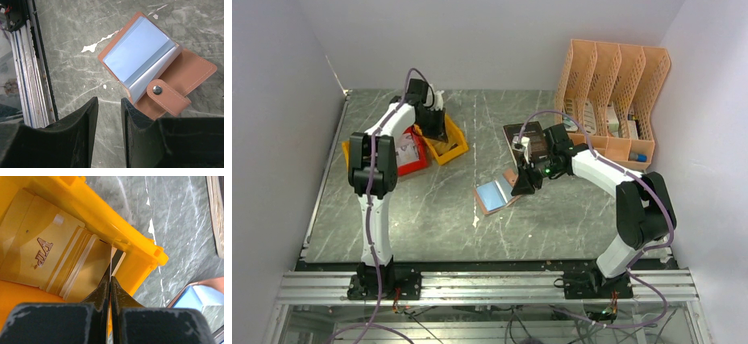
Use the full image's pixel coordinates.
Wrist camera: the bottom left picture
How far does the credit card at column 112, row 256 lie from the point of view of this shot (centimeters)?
17.2 centimeters

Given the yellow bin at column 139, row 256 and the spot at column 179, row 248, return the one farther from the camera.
the spot at column 179, row 248

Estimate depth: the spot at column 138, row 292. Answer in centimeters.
23.9 centimeters

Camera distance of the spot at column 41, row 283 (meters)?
0.152 meters

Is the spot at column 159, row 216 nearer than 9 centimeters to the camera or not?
no

